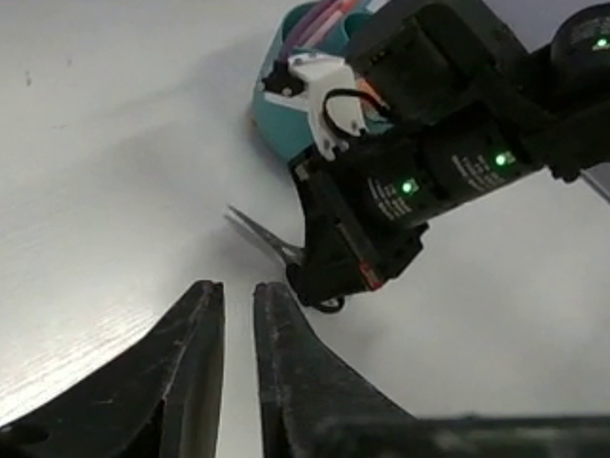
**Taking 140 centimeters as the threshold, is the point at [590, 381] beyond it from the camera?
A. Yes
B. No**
B

